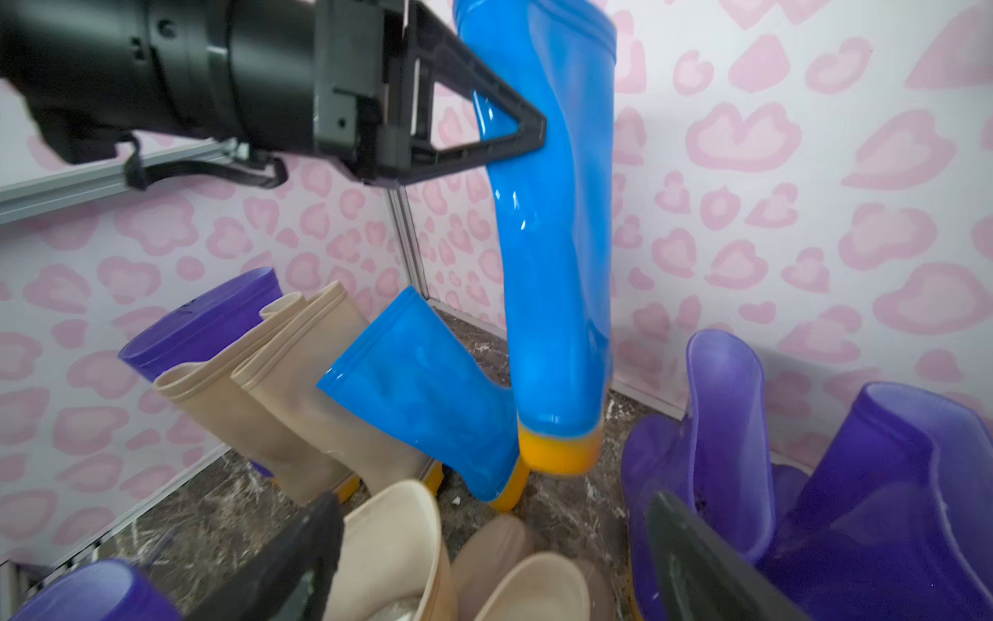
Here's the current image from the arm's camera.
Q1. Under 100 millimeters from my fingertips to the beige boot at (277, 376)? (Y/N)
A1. N

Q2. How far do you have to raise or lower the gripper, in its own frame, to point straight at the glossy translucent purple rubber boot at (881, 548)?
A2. down: 108 millimeters

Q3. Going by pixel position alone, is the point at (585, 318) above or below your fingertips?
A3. above

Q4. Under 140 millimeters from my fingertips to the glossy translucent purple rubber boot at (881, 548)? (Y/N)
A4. N

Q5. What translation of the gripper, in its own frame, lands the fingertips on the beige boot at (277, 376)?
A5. left: 219 millimeters; down: 122 millimeters; forward: 221 millimeters

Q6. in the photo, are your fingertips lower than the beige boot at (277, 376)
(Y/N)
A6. Y

